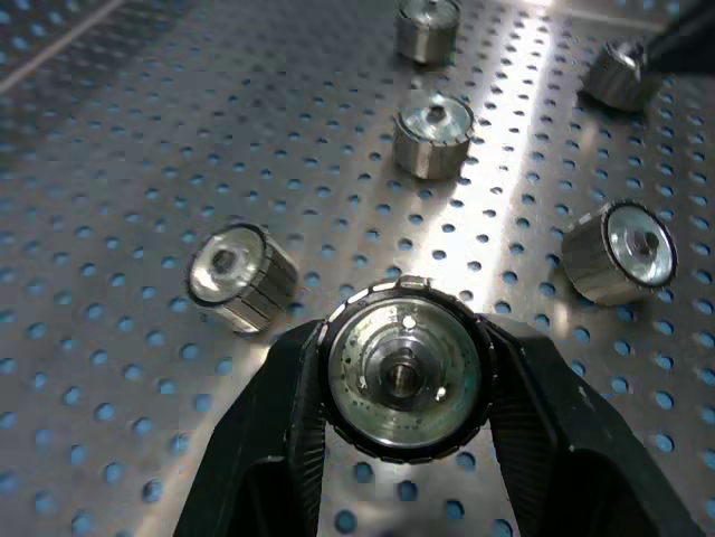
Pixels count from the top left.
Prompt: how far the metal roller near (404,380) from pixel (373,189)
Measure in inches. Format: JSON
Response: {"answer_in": 6.6}

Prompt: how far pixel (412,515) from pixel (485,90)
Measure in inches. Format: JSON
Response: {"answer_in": 9.8}

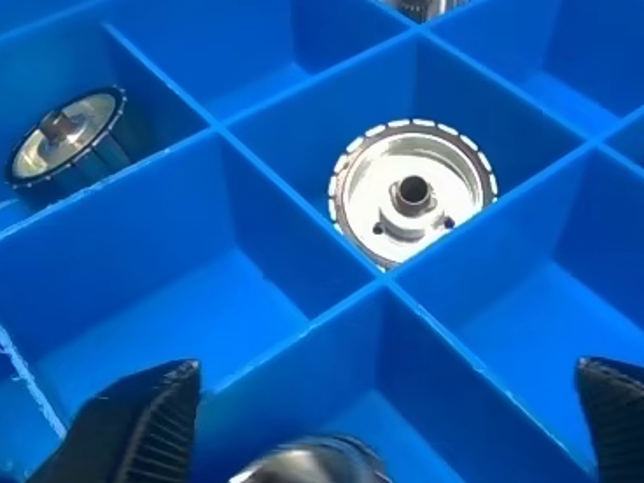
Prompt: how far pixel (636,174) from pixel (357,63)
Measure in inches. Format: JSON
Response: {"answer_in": 2.6}

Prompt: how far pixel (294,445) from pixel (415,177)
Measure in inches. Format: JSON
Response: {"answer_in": 2.8}

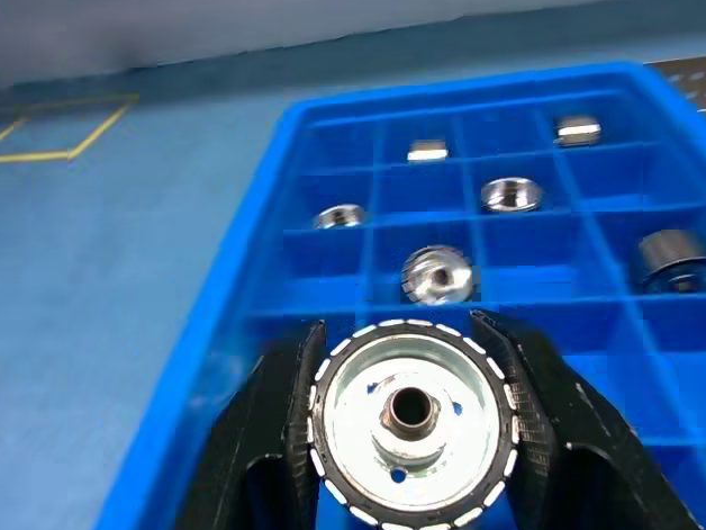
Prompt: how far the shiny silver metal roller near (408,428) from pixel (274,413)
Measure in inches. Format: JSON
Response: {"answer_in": 0.9}

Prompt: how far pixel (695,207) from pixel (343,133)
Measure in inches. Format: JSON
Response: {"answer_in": 6.9}

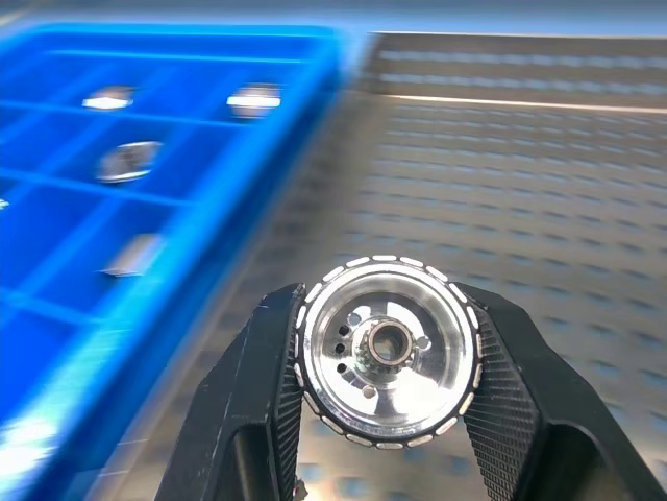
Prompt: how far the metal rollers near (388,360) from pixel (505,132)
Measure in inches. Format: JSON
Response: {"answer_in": 10.2}

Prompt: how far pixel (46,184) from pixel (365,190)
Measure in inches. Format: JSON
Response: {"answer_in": 7.0}

